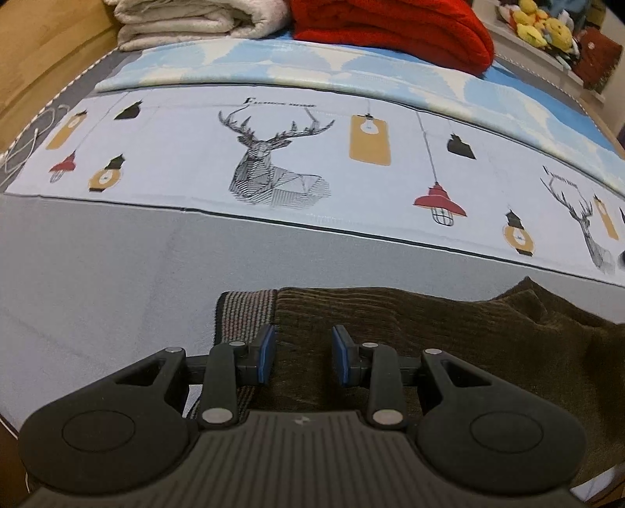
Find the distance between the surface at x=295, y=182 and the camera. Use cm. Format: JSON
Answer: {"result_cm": 36.1}
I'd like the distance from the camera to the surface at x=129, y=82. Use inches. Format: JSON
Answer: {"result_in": 19.4}
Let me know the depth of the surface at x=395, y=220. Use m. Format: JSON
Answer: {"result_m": 0.341}
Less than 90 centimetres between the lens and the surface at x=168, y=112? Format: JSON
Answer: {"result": true}
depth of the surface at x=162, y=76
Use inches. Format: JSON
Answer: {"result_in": 19.7}
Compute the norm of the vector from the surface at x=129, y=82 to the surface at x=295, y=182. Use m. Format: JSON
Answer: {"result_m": 0.528}
